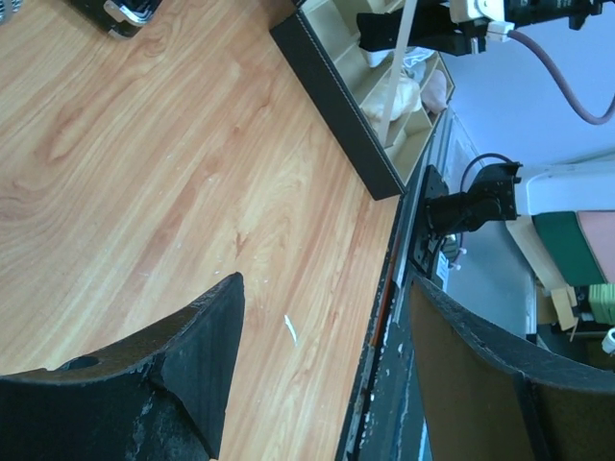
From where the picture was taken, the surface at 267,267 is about 40.3 cm away.
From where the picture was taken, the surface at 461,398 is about 8.8 cm away.
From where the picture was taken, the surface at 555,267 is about 97.2 cm away.
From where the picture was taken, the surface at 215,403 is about 11.1 cm away.
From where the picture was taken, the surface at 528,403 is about 5.9 cm away.
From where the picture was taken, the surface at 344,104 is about 48.8 cm away.
